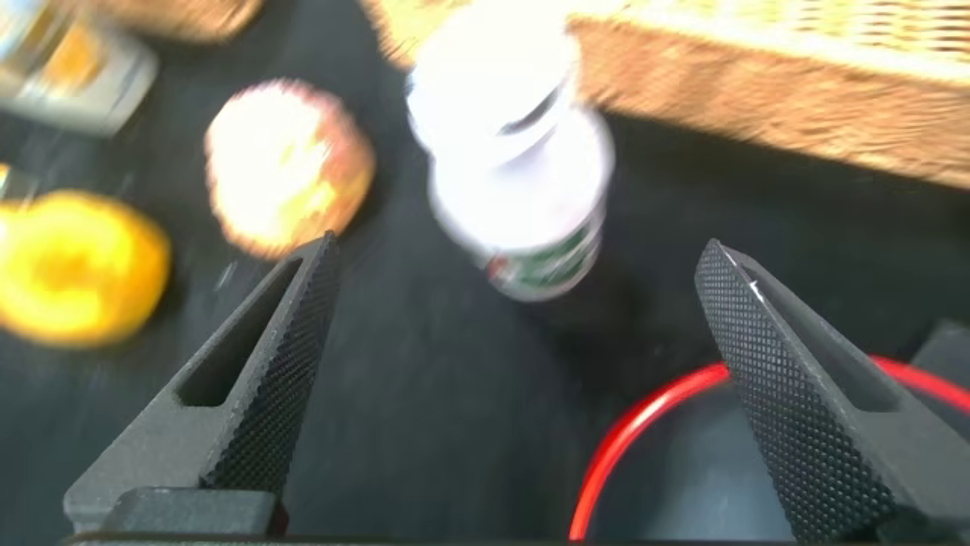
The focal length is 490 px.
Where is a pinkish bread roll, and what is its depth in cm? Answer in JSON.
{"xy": [288, 149], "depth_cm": 21.5}
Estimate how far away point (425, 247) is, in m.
0.246
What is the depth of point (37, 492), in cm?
25.6
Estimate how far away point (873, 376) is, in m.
0.084
